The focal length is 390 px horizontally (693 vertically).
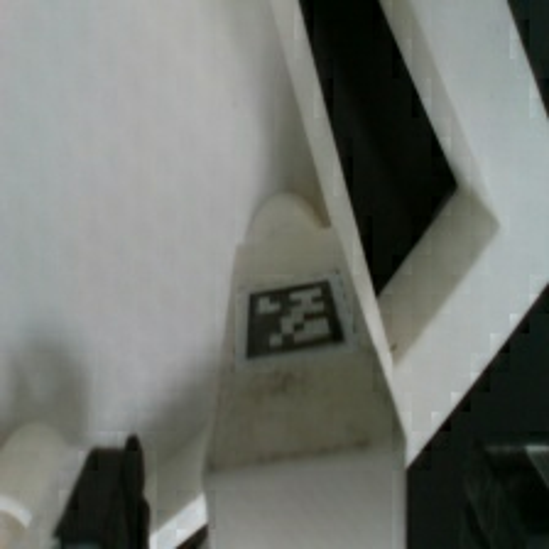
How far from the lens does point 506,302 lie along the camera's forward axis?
0.123 metres

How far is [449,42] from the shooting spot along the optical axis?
10.7 cm

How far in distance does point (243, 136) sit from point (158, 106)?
1.34 inches

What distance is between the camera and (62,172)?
140 millimetres

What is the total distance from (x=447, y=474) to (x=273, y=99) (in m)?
0.118

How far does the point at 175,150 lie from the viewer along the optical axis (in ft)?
0.417

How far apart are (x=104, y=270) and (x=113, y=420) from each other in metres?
0.030

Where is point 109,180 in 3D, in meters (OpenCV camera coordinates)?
(-0.059, -0.018, 0.136)

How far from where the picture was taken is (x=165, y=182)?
0.396 ft

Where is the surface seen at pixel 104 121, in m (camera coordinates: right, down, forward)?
(-0.061, -0.030, 0.137)

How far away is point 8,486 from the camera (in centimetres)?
12.6

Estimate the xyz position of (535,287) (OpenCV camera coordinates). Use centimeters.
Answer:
(8.1, 0.3, 12.2)

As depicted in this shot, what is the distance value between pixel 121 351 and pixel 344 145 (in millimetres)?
87

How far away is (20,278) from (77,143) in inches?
1.25

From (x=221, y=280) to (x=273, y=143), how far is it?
0.030 meters

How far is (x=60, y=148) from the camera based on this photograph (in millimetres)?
138

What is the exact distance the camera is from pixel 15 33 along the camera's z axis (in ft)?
0.427

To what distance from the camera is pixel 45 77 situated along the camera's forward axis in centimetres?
13.4
